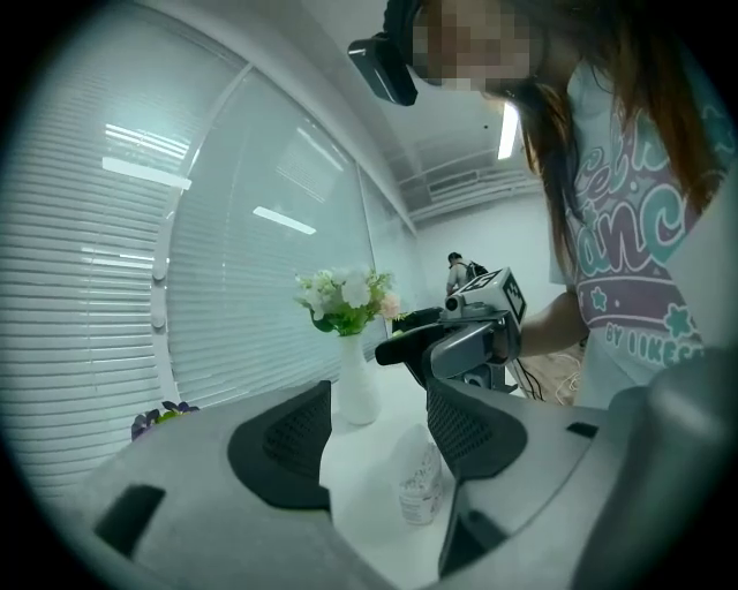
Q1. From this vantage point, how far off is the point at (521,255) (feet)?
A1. 8.3

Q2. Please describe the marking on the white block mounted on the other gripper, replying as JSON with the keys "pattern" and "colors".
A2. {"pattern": "square fiducial-style marker", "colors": ["black", "white"]}

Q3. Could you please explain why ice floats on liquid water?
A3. Ice floats because it is less dense than liquid water.

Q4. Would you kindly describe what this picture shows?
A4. A wide-angle gripper view shows a person with long hair holding another gripper device over a white table, in a bright room with window blinds.

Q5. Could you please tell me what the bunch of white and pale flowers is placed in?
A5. A white vase

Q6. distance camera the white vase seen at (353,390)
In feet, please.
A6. 1.1

